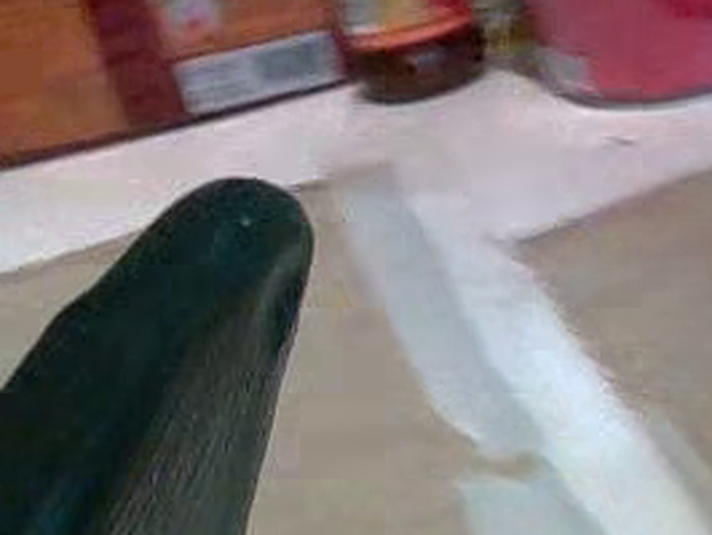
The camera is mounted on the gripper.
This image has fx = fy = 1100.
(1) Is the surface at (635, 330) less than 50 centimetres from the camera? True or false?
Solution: True.
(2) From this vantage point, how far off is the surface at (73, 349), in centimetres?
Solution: About 7.5 centimetres from the camera.
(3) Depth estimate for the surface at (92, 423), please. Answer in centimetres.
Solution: The depth is 6.9 centimetres.
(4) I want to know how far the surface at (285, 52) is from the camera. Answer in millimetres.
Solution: It's 482 millimetres away.
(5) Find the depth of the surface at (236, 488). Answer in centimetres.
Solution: Maybe 9.0 centimetres.
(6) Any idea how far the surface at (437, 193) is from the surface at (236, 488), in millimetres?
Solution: approx 264 millimetres
